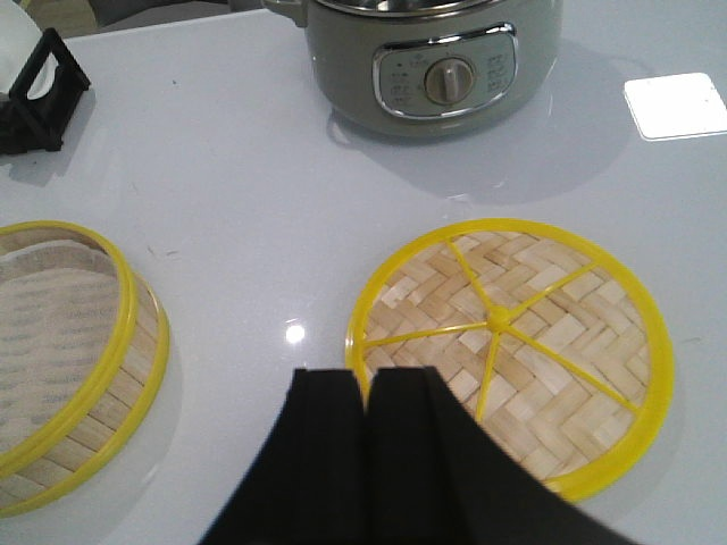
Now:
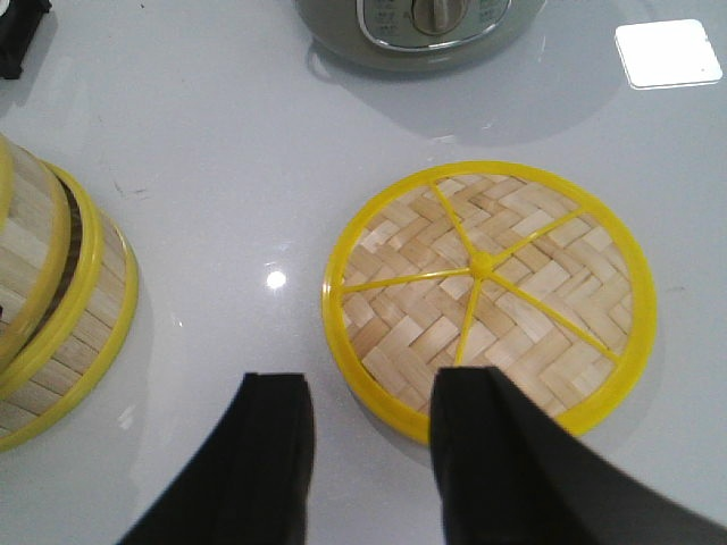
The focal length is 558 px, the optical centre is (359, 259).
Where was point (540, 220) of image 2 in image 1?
[554, 275]
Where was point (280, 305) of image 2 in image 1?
[303, 360]
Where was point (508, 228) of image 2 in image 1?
[523, 283]
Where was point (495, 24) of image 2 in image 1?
[503, 92]
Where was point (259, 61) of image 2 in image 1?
[282, 130]
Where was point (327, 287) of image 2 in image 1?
[350, 342]
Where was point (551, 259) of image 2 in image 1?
[567, 312]
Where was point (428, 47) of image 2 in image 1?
[441, 115]
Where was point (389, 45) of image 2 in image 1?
[404, 115]
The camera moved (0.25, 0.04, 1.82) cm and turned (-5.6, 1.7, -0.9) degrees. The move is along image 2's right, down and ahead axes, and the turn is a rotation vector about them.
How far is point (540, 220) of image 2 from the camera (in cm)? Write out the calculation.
Same point in image 1: (554, 275)
Lens distortion: small
Corrected for the turn = (554, 275) rotated by (5.6, -1.7, 0.9) degrees = (536, 223)
Shift in x = 536 - 540 = -4 px, too small to triangulate
Estimated depth: about 38.8 cm
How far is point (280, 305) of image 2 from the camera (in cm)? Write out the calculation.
Same point in image 1: (303, 360)
Lens distortion: small
Corrected for the turn = (303, 360) rotated by (5.6, -1.7, 0.9) degrees = (286, 304)
Shift in x = 286 - 280 = 6 px, too small to triangulate
Estimated depth: about 41.7 cm
